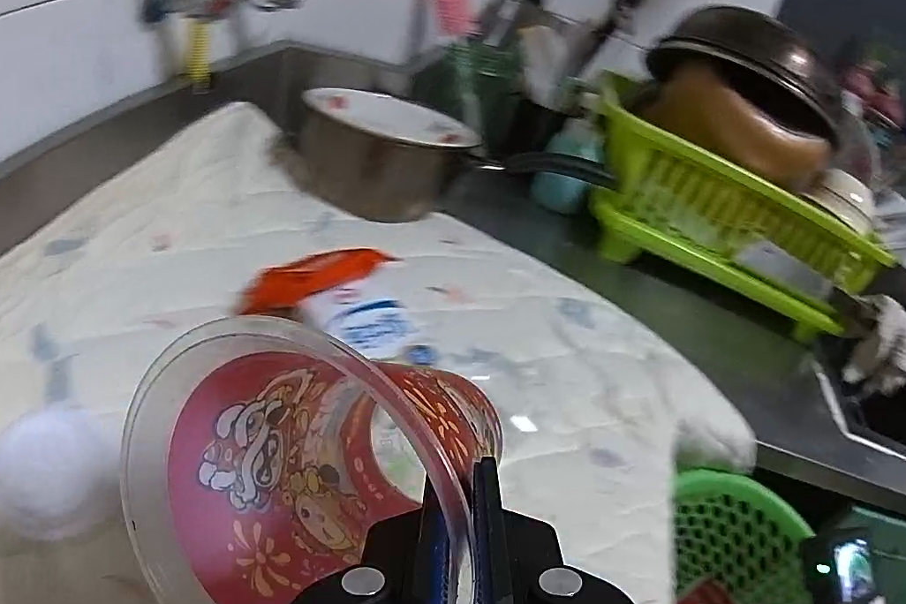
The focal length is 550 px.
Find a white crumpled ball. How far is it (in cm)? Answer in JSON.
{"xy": [47, 472], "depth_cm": 23.3}
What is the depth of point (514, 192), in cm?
70.9
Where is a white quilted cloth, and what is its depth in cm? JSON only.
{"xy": [16, 313], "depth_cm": 29.6}
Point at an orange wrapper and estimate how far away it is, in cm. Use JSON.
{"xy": [307, 283], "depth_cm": 35.8}
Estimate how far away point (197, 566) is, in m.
0.143
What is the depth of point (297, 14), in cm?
58.8
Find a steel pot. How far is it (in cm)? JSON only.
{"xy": [378, 154], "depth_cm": 49.3}
